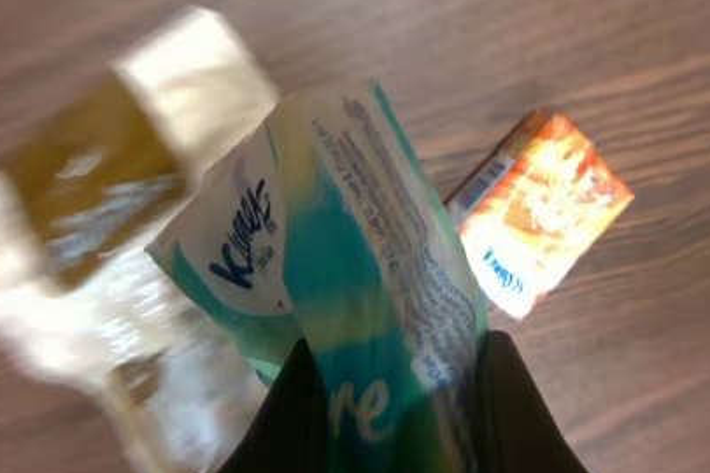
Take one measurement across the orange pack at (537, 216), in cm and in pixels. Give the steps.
Actual span ≈ 5.8 cm
Opposite edges: (482, 165), (578, 254)
Apparent span = sqrt((578 - 482)^2 + (254 - 165)^2) = 131 px
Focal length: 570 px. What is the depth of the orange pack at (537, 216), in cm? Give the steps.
Distance from the camera = focal length * actual span / apparent span = 570 * 5.8 / 131 = 25.2 cm
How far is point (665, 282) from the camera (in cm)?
28.8
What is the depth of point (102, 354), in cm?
25.6
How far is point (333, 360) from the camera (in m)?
0.078
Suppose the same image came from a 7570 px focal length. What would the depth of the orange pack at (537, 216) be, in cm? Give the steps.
Distance from the camera = focal length * actual span / apparent span = 7570 * 5.8 / 131 = 335.2 cm
